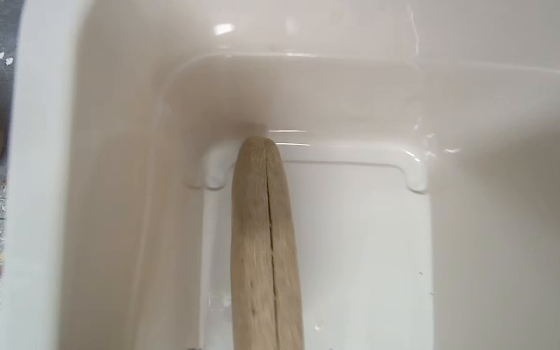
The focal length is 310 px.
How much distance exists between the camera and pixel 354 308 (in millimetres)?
243

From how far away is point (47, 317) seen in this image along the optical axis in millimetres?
63

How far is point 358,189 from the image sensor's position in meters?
0.25

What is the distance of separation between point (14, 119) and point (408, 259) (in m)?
0.26

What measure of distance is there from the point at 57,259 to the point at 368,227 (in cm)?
22.0

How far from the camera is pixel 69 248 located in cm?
6.9

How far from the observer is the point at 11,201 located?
64 mm

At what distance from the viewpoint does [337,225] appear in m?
0.25

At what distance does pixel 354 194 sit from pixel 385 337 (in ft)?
0.35

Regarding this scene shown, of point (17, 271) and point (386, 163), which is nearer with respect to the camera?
point (17, 271)

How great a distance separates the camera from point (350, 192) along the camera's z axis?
0.25m

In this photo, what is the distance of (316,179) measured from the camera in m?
0.25

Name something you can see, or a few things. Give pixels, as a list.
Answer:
- tan case (266, 285)

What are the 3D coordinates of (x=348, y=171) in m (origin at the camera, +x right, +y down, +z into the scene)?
(0.053, -0.002, 0.251)

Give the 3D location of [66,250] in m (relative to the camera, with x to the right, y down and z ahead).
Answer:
(-0.048, 0.016, 0.068)

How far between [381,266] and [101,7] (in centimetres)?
23.7

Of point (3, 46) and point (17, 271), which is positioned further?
point (3, 46)
